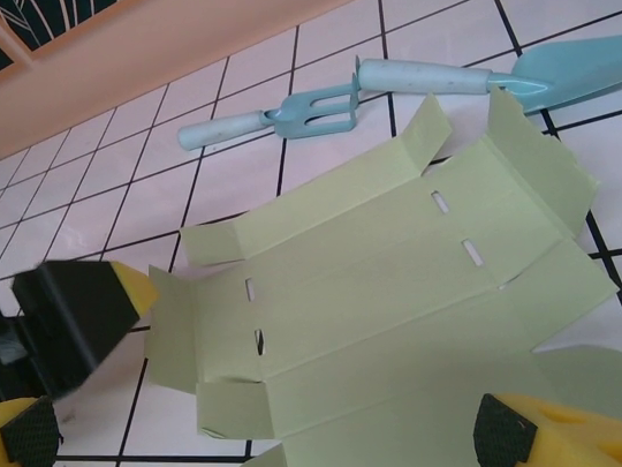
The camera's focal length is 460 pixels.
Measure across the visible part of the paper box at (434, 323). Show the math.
Actual span ≈ 21.9 cm
Edge pixels: (224, 437), (578, 247)
Apparent span = sqrt((578 - 224)^2 + (437 - 247)^2) = 402 px
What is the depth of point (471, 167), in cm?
30.7
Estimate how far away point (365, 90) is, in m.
0.397
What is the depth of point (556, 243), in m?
0.249
